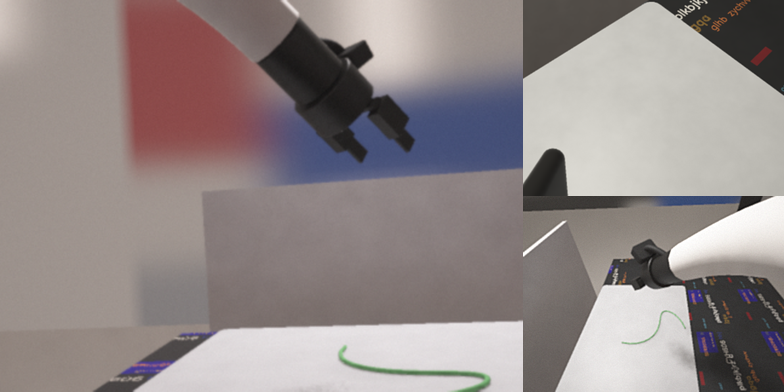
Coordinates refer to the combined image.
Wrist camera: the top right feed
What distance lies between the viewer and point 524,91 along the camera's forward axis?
0.408 metres

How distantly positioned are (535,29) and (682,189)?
0.488m

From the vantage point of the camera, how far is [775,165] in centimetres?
37.4

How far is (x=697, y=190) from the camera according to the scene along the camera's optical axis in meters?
0.353

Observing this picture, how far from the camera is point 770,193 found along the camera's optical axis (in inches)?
14.01

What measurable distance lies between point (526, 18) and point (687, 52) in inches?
14.26

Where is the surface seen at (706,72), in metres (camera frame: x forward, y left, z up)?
(0.440, -0.071, 0.034)

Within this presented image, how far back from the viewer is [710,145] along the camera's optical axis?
38.2cm

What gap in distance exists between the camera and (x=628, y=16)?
49.0 centimetres

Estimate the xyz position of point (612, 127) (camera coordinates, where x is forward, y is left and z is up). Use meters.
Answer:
(0.388, 0.049, -0.036)

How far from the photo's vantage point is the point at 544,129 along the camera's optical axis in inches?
15.02

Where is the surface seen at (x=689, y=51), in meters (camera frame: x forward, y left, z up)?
(0.459, -0.051, 0.065)

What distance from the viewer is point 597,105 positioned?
0.403m

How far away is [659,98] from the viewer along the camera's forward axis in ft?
1.357
